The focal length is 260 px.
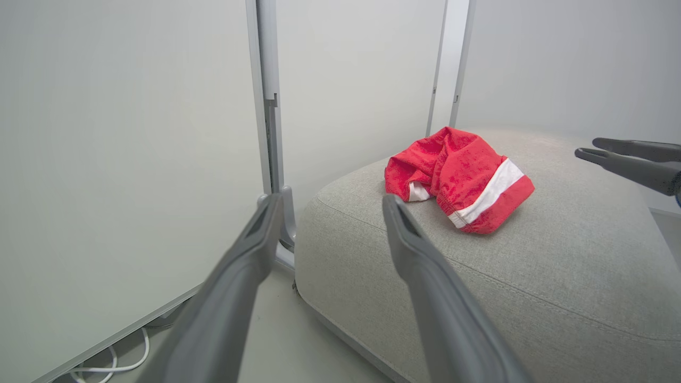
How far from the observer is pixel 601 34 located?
0.869 meters

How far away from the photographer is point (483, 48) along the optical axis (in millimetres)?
1145

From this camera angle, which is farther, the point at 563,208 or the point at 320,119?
the point at 320,119

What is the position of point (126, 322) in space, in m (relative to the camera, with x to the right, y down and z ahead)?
(-0.435, 0.283, 0.506)

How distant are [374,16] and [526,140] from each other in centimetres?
63.9

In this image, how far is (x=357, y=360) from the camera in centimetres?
54.0

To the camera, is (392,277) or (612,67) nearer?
(392,277)

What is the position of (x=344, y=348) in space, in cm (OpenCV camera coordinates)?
(0.9, 36.4, 56.5)

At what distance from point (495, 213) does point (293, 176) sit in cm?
57.4

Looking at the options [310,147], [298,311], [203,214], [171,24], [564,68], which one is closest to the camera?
[171,24]

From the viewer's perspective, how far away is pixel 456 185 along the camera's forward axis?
359 millimetres

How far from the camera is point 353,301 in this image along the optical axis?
0.428 meters

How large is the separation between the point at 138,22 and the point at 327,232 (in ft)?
1.538

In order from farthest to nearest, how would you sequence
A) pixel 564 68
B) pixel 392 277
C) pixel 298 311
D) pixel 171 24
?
pixel 564 68 → pixel 298 311 → pixel 171 24 → pixel 392 277

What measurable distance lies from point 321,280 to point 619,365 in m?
0.391

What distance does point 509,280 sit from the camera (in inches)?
11.46

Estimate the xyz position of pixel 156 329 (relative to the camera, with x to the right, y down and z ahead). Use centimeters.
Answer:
(-43.4, 34.2, 59.0)

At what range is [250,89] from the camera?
600 millimetres

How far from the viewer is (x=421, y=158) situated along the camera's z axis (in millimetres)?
428

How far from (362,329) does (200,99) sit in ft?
1.742

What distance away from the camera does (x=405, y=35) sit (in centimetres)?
105.4

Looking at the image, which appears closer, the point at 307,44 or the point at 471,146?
the point at 471,146

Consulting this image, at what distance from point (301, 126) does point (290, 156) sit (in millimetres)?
93
